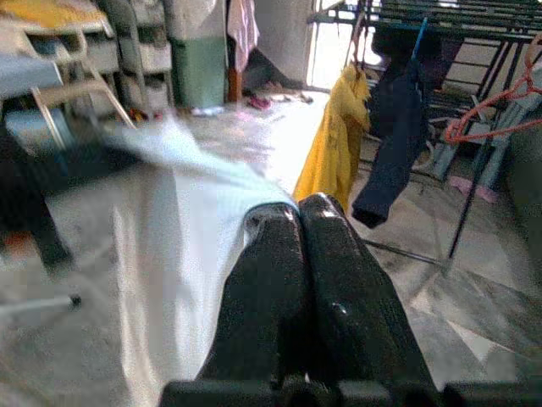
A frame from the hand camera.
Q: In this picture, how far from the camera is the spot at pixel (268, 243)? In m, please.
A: 0.067 meters
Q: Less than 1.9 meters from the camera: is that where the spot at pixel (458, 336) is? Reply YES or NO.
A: YES
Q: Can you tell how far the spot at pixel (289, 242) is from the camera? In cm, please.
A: 6.8 centimeters
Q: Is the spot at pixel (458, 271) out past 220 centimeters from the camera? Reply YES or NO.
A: NO
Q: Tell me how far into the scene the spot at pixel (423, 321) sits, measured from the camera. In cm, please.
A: 105.3 centimeters
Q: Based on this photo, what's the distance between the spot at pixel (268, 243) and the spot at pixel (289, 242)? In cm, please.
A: 0.4 centimeters
